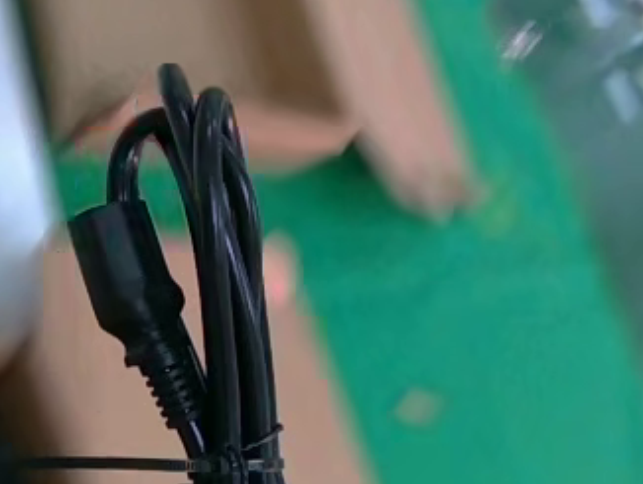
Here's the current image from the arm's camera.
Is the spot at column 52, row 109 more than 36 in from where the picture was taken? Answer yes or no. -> No.
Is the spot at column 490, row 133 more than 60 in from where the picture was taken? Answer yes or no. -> No.
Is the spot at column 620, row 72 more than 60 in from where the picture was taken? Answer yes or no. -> Yes.
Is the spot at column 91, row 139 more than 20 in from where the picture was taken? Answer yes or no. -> No.
